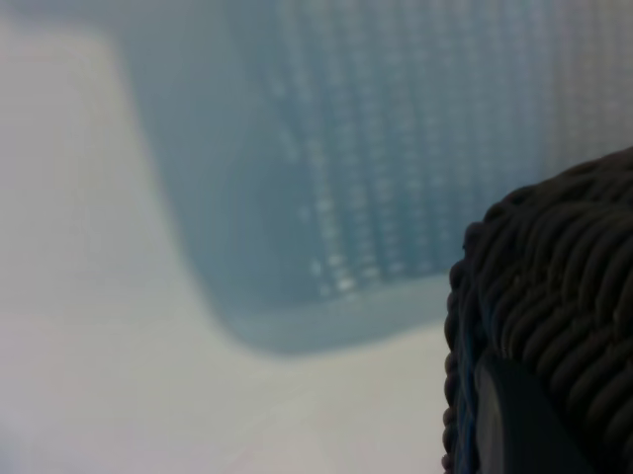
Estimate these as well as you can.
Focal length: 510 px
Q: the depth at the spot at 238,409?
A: 9.3 inches
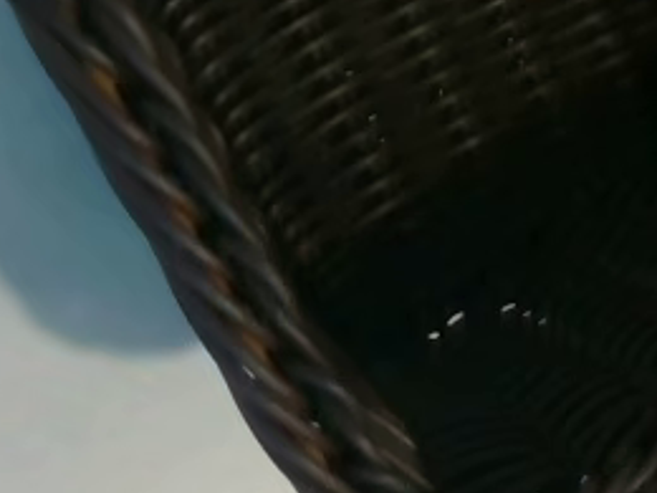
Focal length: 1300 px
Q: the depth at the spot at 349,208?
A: 11.2 inches
